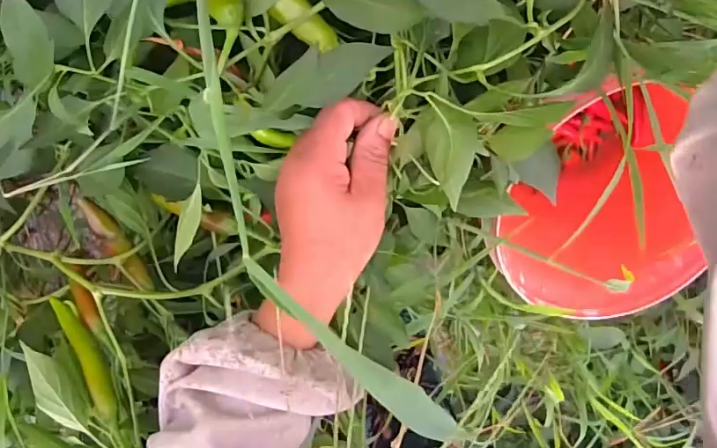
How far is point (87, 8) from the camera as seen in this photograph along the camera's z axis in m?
0.236

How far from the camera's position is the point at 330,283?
0.341m

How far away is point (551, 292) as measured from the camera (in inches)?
23.81

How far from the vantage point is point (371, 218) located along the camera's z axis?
1.105 ft

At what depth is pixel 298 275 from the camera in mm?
349

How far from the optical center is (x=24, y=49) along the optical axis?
223mm

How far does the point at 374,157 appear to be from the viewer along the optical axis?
1.115ft

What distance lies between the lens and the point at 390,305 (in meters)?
0.389

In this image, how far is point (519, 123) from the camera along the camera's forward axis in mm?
296
